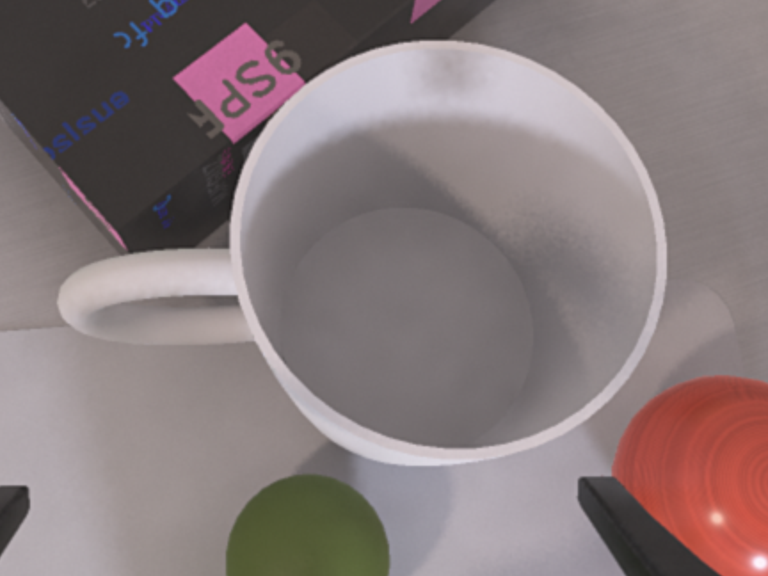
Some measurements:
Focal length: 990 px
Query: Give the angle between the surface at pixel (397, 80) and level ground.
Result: 87°
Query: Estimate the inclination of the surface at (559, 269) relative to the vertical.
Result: 5°
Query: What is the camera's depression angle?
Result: 75°
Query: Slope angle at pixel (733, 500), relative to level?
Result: 23°
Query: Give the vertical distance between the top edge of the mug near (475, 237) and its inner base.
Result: 9 cm
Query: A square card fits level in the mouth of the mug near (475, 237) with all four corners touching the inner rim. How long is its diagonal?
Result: 8 cm
